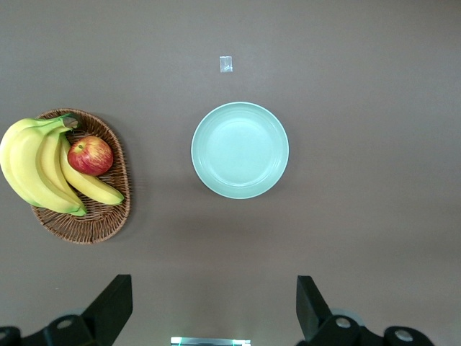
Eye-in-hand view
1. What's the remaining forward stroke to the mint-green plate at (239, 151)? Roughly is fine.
It's 43 cm.
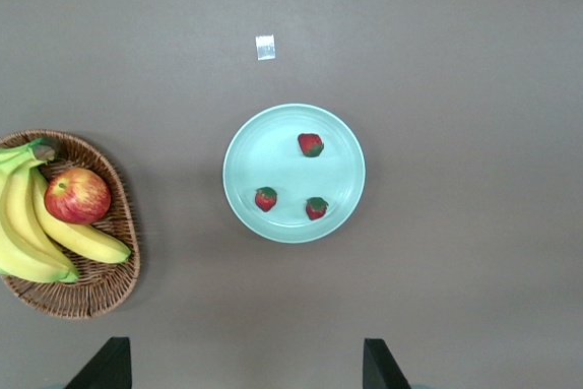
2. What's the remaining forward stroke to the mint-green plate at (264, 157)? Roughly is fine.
It's 40 cm.
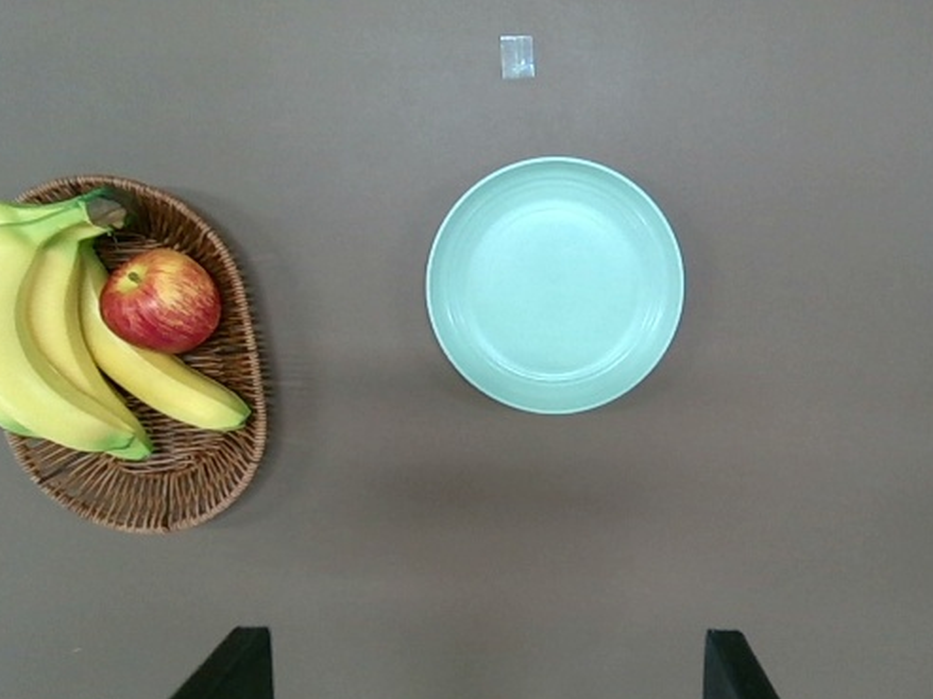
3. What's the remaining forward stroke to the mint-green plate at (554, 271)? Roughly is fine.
It's 42 cm.
